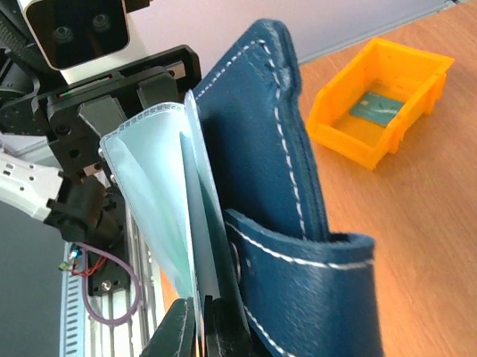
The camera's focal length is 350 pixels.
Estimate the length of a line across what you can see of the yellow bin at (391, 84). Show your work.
Physical size ≈ 18.7 cm
Opposite edges: (333, 149), (421, 50)
Size in pixels = sqrt((421 - 333)^2 + (149 - 50)^2) = 132 px
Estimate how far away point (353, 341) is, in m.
0.062
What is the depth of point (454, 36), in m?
0.588
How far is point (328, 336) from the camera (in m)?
0.062
